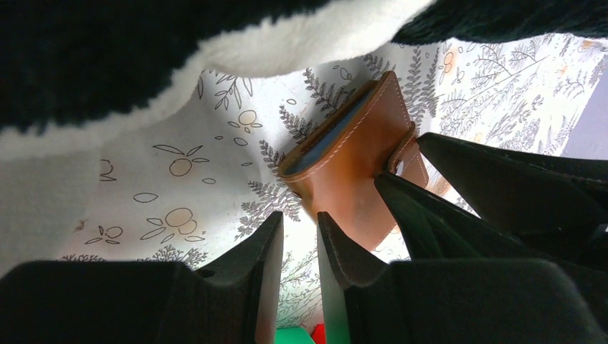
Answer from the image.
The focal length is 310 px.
**left/right distance from the fingertips to the reddish-brown leather card holder located at (361, 143)
(in centimeters) Reply in plain English.**
For the fingers to line up with the reddish-brown leather card holder located at (361, 143), the hand should shift 3.0 cm to the right.

**Depth to the reddish-brown leather card holder located at (361, 143), please. (in centimeters) Reply in plain English.**
The camera depth at the reddish-brown leather card holder located at (361, 143) is 15.4 cm.

